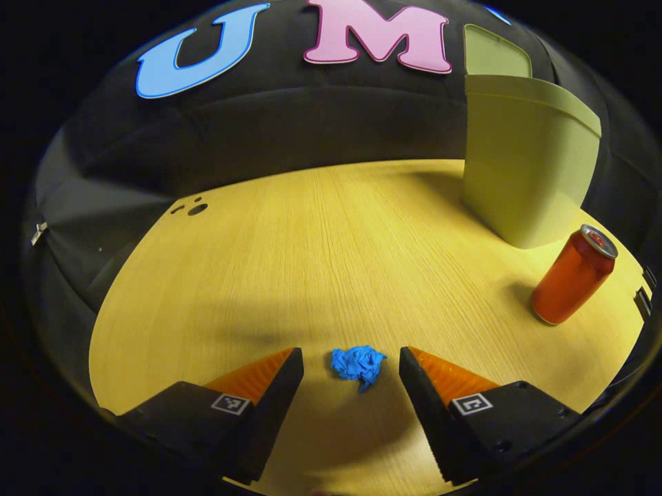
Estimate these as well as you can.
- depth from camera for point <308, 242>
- 304mm.
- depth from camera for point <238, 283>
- 254mm.
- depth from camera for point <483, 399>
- 56mm.
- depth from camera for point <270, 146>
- 448mm.
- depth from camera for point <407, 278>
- 234mm.
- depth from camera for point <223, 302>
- 231mm.
